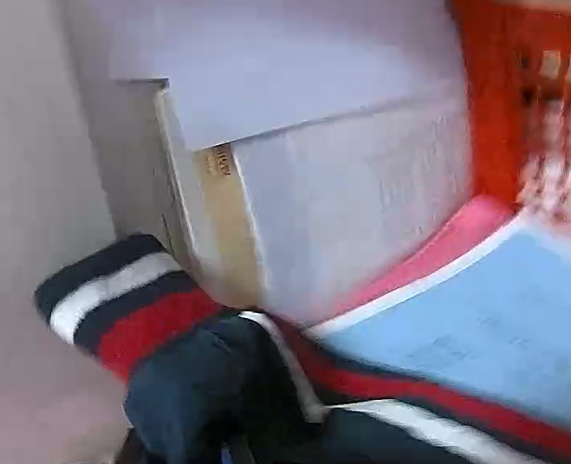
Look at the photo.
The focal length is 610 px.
Operator: In the actual world, the red crate at (496, 87) is how far from the white box at (314, 195)? Tell me briefly.
Robot: About 13.5 cm, straight-line.
Operator: Is the spot at pixel (551, 251) or is the spot at pixel (389, 370) the farther one from the camera? Tell me briefly.
Robot: My answer is the spot at pixel (551, 251).
Operator: Compare the depth of the spot at pixel (312, 272) and the red crate at (496, 87). Which is farther? Tell me briefly.
Robot: The red crate at (496, 87), I'd say.
Operator: The white box at (314, 195): more than 50 cm from the lens or not?
Robot: No
Operator: Give me the depth of the spot at pixel (68, 415). Tell me briefly.
Robot: Somewhere near 19.1 cm.
Operator: Which of the two, the spot at pixel (311, 299) or the spot at pixel (93, 33), is further from the camera? Tell me briefly.
Robot: The spot at pixel (311, 299) is the more distant one.
